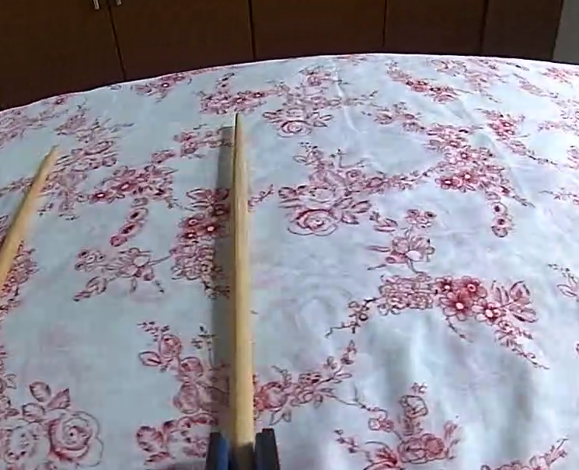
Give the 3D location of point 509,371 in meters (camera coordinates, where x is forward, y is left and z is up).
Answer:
(0.141, -0.073, -0.041)

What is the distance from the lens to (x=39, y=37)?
3.600ft

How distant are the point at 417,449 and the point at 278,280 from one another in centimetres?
7.7

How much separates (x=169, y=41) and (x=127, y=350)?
1.270m

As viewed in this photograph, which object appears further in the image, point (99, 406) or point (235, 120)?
point (235, 120)

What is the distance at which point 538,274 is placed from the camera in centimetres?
17.5

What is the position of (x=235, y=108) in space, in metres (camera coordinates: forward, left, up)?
(0.273, 0.030, 0.075)

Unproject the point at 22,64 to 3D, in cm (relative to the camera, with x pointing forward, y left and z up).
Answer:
(112.5, 71.4, 51.4)

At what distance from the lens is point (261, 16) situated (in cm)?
127.2

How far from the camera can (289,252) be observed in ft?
0.596

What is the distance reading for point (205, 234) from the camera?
19.0 cm

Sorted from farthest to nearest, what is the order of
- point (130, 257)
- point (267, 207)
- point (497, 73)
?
1. point (497, 73)
2. point (267, 207)
3. point (130, 257)

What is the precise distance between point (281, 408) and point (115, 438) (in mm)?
50

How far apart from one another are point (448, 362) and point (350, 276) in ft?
0.156

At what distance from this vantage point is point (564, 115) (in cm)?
29.8

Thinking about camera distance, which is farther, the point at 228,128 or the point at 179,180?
the point at 228,128

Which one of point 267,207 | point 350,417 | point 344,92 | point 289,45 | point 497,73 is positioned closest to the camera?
point 350,417

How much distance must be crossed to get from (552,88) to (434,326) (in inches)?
11.27

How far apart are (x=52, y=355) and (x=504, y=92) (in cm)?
32.5

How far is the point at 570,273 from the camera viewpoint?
17.6cm

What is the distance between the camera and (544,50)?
1563 mm

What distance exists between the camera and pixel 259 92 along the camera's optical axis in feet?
0.945

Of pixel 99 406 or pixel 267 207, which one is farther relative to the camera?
pixel 267 207
